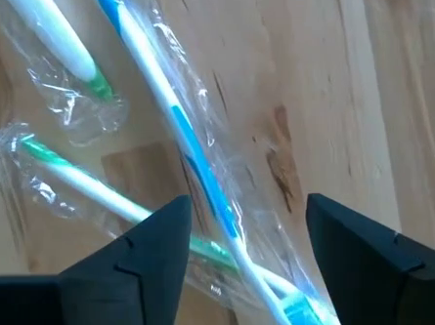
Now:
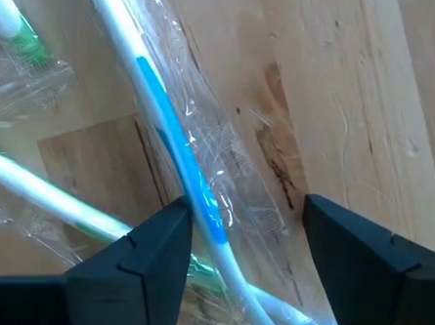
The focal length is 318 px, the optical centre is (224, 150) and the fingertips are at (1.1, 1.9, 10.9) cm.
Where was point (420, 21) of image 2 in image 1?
[389, 80]
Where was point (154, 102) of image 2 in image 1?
[184, 138]
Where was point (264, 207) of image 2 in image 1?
[268, 211]
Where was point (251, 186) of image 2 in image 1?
[257, 196]
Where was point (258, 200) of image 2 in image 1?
[263, 206]
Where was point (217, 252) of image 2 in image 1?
[231, 243]
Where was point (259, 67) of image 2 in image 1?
[270, 109]
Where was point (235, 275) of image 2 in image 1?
[245, 261]
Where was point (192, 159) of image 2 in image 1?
[212, 179]
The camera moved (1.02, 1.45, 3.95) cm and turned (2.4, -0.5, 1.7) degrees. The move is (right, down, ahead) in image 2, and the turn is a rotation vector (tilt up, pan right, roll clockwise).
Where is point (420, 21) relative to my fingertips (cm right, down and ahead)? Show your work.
Match in image 1: (389, 80)
Lens distortion: small
Corrected for the turn = (389, 80) rotated by (-2.4, 0.5, -1.7) degrees = (389, 89)
Shift in y = 89 - 21 = 68 px
Pixels from centre = 89 - 150 = -61 px
Depth = (focal length * move down - pixels from centre * move ahead) / shift = (318 * 1.45 - (-61) * 3.95) / 68 = (461.1 - (-240.95)) / 68 = 702.05 / 68 = 10.3 cm
Right of the camera: about 6.5 cm
Down from the camera: about -4.2 cm
Offset = (right, down, depth) - fingertips = (6.5, -4.2, 10.3) - (1.1, 1.9, 10.9) = (5.4, -6.1, -0.6) cm
Between the fingers? no
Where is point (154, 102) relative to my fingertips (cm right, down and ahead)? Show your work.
Match in image 1: (184, 138)
Lens distortion: small
Corrected for the turn = (184, 138) rotated by (-2.4, 0.5, -1.7) degrees = (187, 152)
Shift in y = 152 - 102 = 50 px
Pixels from centre = 152 - 150 = 2 px
Depth = (focal length * move down - pixels from centre * move ahead) / shift = (318 * 1.45 - 2 * 3.95) / 50 = (461.1 - 7.9) / 50 = 453.2 / 50 = 9.1 cm
Right of the camera = (x - centre x) * depth / focal length = (154 - 224) * 9.1 / 318 = -2.0 cm
Down from the camera = (y - centre y) * depth / focal length = (102 - 150) * 9.1 / 318 = -1.4 cm
Offset = (right, down, depth) - fingertips = (-2.0, -1.4, 9.1) - (1.1, 1.9, 10.9) = (-3.1, -3.3, -1.8) cm
Between the fingers? no
